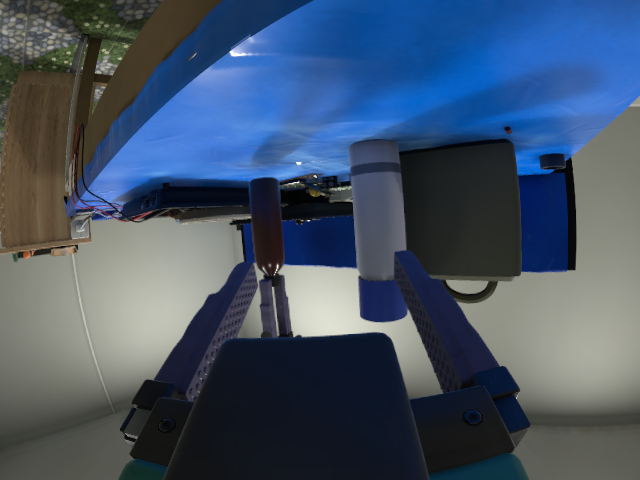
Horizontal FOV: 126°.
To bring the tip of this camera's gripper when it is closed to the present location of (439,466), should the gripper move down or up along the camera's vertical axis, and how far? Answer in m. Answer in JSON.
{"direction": "down", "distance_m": 0.024}

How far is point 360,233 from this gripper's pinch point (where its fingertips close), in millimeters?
193

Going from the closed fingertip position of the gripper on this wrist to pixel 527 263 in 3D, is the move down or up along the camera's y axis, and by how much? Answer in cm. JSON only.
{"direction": "down", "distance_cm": 5.2}

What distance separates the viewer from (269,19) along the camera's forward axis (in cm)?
10.7

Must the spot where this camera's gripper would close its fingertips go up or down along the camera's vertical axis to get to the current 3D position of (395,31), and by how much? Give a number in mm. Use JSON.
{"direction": "up", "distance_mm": 121}

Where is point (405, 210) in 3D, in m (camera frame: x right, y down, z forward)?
(0.123, -0.042, 0.405)

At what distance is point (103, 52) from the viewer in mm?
799

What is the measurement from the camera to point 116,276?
2376mm

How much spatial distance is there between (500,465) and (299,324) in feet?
10.32

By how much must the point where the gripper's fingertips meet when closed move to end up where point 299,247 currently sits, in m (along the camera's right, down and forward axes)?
(-0.088, 0.014, 1.042)

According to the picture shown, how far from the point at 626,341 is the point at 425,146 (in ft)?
7.99

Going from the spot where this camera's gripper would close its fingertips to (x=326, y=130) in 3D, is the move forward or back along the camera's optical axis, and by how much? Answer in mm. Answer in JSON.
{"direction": "forward", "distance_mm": 119}

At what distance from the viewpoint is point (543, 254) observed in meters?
0.67

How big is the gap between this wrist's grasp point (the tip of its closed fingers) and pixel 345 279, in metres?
2.51

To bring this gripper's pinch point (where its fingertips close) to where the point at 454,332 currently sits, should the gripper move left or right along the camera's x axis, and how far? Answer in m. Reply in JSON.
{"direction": "right", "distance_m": 0.043}

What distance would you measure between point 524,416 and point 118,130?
36.9cm

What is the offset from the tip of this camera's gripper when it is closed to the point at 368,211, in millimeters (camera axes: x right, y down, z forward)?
(55, -51, 172)

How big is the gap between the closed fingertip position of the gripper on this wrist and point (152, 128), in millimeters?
192

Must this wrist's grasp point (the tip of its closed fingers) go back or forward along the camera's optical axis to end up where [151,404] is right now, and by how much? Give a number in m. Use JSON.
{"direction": "back", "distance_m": 0.104}

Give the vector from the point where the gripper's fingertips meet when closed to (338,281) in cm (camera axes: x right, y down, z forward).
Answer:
(17.0, 36.9, 252.0)
